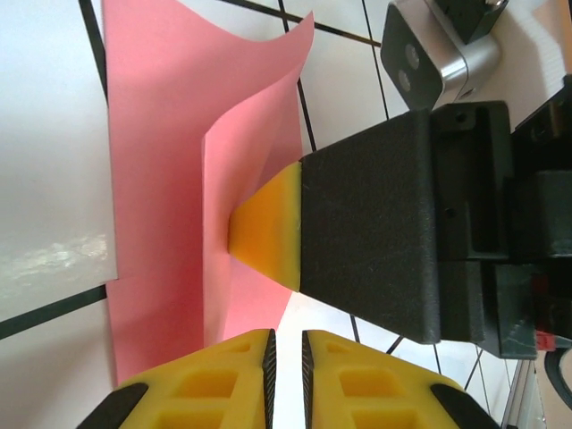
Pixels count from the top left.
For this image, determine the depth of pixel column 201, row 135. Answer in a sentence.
The range from the camera to pixel column 201, row 135 is 5.2 inches.
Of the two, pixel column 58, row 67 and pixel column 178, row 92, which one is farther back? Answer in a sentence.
In terms of distance to the camera, between pixel column 58, row 67 and pixel column 178, row 92 the larger belongs to pixel column 178, row 92.
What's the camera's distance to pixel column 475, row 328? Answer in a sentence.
Seen from the camera, pixel column 475, row 328 lies at a depth of 3.0 inches.
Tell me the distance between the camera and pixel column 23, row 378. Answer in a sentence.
Looking through the camera, pixel column 23, row 378 is about 3.3 inches away.
